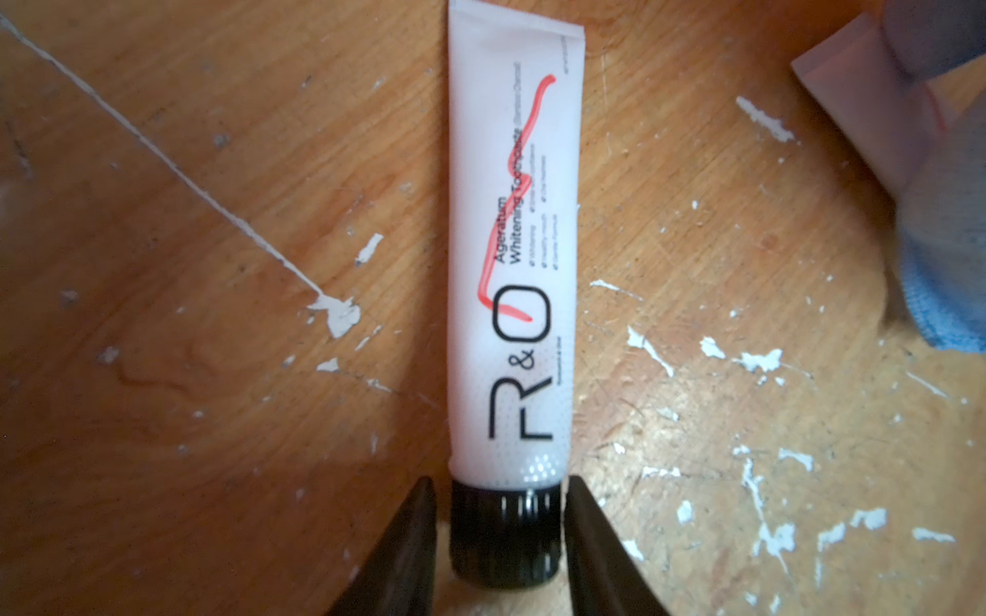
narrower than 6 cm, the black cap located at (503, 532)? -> Yes
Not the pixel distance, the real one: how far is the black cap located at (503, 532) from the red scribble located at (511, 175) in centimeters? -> 8 cm
